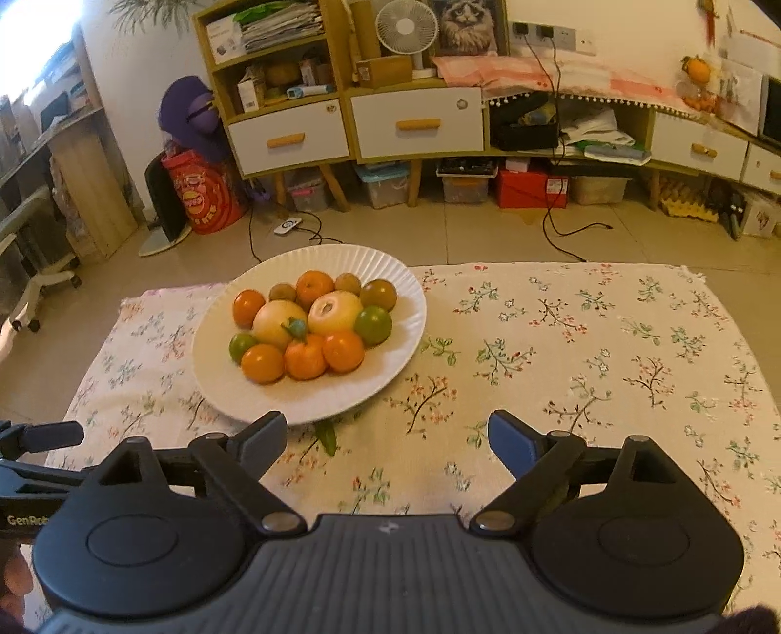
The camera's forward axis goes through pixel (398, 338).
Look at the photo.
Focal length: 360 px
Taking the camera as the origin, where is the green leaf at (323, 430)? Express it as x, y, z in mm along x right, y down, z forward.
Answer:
(-49, 76, 268)
